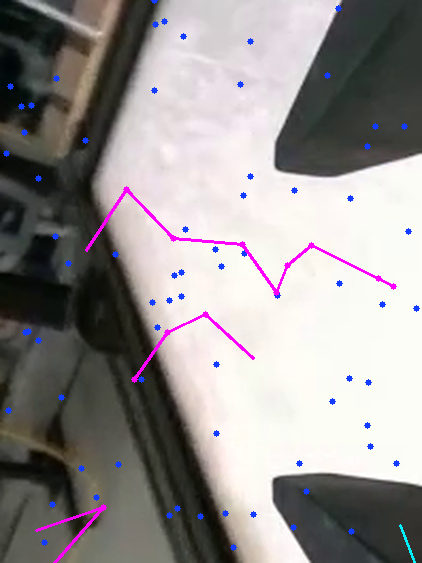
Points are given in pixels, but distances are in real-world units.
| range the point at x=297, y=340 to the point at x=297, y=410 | 3.9 cm |
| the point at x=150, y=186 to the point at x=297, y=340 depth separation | 23.0 cm |
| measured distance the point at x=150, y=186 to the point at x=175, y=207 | 6.3 cm |
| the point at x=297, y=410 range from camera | 36.2 cm |
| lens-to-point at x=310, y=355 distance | 36.4 cm |
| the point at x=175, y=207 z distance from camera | 55.3 cm |
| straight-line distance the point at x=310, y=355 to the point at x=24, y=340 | 308.9 cm |
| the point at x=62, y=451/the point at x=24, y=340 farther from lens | The point at x=24, y=340 |
